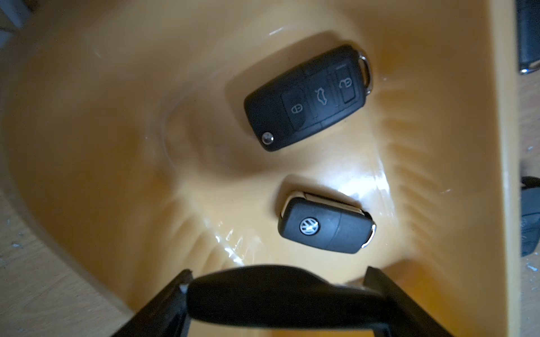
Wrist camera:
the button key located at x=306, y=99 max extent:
74 mm
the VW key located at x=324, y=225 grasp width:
33 mm
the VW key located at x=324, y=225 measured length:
65 mm
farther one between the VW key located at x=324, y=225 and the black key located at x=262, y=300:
the VW key
